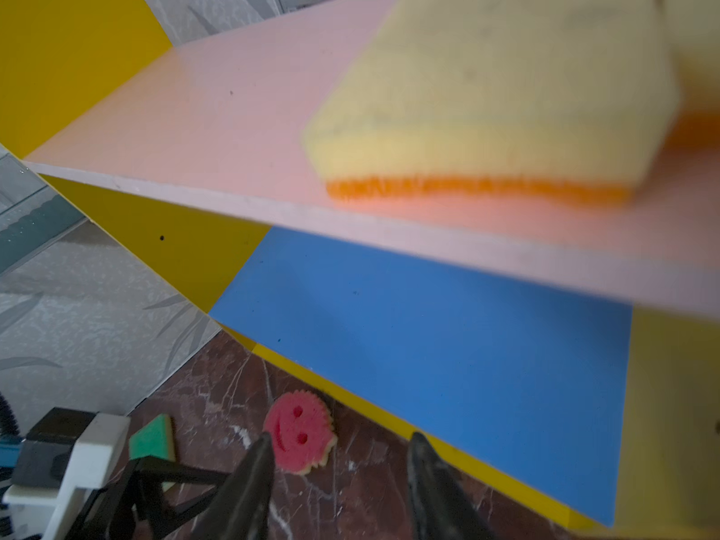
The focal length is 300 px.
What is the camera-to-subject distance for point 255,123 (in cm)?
14.5

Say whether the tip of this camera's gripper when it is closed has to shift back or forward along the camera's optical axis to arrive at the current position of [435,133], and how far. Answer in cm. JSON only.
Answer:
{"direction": "back", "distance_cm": 2.7}

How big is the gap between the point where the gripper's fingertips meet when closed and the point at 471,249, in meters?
0.068

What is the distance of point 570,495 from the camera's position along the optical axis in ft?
0.787

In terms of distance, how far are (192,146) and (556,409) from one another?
32.9cm

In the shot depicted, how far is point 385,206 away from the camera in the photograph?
0.084 m

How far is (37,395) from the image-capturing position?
19.82 inches

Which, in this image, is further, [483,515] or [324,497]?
[324,497]

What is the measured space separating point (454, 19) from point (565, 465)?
0.296 meters

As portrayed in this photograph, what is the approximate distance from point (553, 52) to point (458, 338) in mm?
292

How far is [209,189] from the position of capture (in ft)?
0.393

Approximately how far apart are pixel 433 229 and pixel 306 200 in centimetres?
4.2

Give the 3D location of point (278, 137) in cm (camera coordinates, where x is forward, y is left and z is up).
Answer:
(13.0, 3.6, 5.3)

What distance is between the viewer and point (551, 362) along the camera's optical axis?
0.966 ft

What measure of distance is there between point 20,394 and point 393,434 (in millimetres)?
644

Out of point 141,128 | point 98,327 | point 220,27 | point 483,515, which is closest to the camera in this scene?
point 141,128

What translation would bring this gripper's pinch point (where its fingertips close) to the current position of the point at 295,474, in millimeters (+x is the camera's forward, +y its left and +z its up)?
(334, 85, -223)

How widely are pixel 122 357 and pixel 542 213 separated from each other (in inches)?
29.44

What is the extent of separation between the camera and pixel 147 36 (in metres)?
0.324

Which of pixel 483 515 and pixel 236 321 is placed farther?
pixel 236 321

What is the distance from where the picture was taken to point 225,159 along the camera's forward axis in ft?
0.435

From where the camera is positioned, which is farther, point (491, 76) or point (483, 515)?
point (483, 515)

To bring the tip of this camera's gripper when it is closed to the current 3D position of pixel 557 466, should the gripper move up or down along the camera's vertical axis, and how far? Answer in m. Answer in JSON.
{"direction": "down", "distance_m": 0.094}

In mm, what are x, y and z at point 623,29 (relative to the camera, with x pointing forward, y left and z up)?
(65, -52, 44)

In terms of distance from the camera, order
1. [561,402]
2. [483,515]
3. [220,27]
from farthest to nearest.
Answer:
[220,27], [483,515], [561,402]

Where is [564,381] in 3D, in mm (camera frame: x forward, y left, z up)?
(283, -178, -93)

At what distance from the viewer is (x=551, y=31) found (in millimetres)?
72
